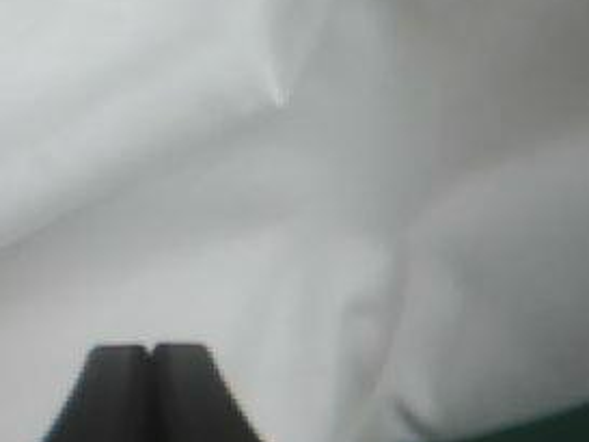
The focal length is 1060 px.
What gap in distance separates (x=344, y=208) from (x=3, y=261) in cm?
7.5

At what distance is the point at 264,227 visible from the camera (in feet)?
0.738

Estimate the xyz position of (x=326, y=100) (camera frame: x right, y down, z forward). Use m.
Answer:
(0.007, -0.026, 0.231)

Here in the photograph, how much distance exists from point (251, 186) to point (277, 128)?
0.014 metres

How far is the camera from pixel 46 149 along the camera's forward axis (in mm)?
197

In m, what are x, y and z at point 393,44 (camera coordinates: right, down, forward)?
(0.022, -0.039, 0.240)

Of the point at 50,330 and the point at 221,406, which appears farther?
the point at 50,330

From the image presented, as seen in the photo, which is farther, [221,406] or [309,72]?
[309,72]

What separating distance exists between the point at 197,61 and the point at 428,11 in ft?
0.203

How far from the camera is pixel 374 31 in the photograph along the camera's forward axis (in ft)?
0.782

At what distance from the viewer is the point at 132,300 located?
21.2 centimetres

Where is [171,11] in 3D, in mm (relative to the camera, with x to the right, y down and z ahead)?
(-24, -42, 209)

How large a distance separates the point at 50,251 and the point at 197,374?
0.104 metres

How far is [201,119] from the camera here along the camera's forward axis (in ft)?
0.691

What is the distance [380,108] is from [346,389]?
61 millimetres

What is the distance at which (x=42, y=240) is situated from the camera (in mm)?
202

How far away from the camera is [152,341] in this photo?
21.4 centimetres

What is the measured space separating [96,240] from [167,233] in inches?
0.59

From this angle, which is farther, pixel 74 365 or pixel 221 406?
pixel 74 365

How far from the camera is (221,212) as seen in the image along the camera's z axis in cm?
22.0

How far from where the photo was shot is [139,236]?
212 mm
